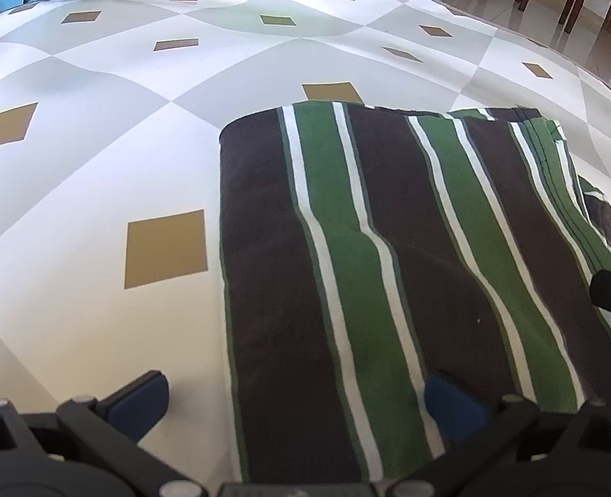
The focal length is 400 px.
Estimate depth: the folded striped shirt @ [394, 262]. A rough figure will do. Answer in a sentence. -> The folded striped shirt @ [394, 262] sits about 175 millimeters away.
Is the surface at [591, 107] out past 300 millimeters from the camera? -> Yes
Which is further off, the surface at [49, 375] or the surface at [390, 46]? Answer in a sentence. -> The surface at [390, 46] is more distant.
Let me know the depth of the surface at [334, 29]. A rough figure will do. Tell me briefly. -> About 475 millimeters from the camera.
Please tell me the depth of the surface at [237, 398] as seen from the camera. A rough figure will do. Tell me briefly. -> About 141 millimeters.
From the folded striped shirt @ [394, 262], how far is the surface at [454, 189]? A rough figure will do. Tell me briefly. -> ~67 millimeters
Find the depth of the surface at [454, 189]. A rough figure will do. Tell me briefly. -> Approximately 208 millimeters.
